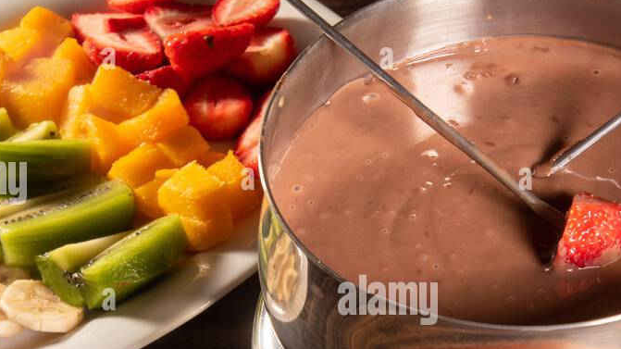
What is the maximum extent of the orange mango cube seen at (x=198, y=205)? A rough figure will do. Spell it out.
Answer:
Three centimetres.
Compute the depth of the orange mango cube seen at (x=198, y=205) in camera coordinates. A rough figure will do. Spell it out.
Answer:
Seventy centimetres.
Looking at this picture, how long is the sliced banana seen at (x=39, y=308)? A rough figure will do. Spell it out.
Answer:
Three centimetres.
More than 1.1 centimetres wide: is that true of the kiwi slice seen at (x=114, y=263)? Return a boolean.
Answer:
True
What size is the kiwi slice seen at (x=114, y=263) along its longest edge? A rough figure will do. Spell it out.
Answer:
Five centimetres.
